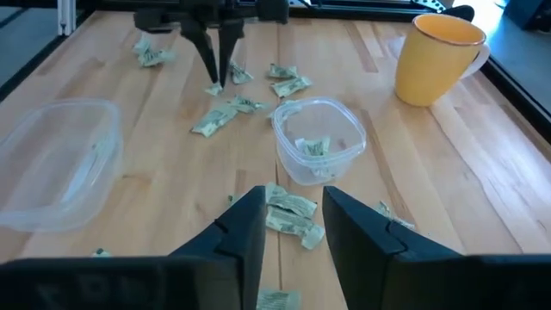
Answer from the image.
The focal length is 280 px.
Q: The spot at pixel (336, 93) and the spot at pixel (430, 68): which one is nearer to the camera?
A: spot at pixel (430, 68)
Q: The round cup at (318, 140) and the spot at pixel (251, 281): which one is nearer to the camera?
A: spot at pixel (251, 281)
Q: The spot at pixel (126, 41) and the spot at pixel (19, 144): which one is nearer to the camera?
A: spot at pixel (19, 144)
Q: How far from the camera would you say the spot at pixel (448, 216) is, in centimeters? Leave out the unit.
A: 28.3
Q: how far away is the spot at pixel (263, 169) from the camera in this shot
(in centimeters) Leave out the unit.
A: 31.3
Q: The spot at pixel (336, 93) from the round cup at (318, 140), distance, in centimeters? Leave out the unit.
A: 11.4
